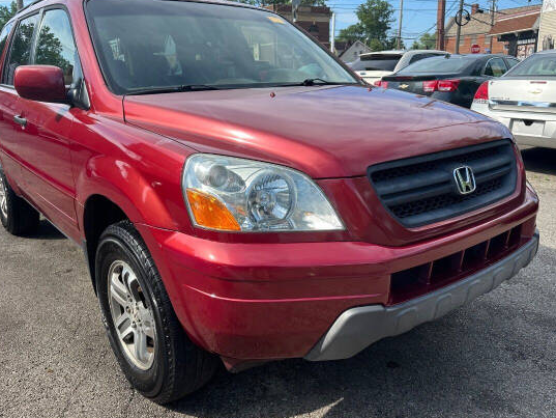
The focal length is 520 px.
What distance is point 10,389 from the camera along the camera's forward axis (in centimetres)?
241

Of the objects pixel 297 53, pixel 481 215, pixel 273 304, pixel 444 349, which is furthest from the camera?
pixel 297 53

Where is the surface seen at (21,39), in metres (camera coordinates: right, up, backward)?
(-1.94, 1.28, -3.92)

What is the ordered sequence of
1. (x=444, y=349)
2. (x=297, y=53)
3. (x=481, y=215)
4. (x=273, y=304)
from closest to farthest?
(x=273, y=304) → (x=481, y=215) → (x=444, y=349) → (x=297, y=53)

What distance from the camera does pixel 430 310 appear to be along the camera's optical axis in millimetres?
1919

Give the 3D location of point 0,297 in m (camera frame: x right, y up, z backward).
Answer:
(-1.82, -0.58, -3.42)

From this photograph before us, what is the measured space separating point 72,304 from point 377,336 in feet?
7.16

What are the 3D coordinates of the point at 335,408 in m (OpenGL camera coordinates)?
(0.25, -0.85, -2.25)

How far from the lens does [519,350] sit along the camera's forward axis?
2.66 meters

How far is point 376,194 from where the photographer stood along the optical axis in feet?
6.06

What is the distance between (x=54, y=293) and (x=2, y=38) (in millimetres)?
2484

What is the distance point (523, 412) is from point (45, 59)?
3.28 metres

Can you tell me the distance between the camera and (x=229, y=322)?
1.75 metres

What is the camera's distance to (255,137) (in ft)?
6.22

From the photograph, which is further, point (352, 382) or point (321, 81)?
point (321, 81)

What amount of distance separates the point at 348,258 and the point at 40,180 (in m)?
2.28

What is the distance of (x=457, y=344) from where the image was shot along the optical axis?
2731 millimetres

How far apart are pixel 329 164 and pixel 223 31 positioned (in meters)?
1.62

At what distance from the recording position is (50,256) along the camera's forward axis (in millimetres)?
4129

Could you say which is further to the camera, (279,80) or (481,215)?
(279,80)

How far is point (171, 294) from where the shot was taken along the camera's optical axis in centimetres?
190

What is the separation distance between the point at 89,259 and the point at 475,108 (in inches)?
228
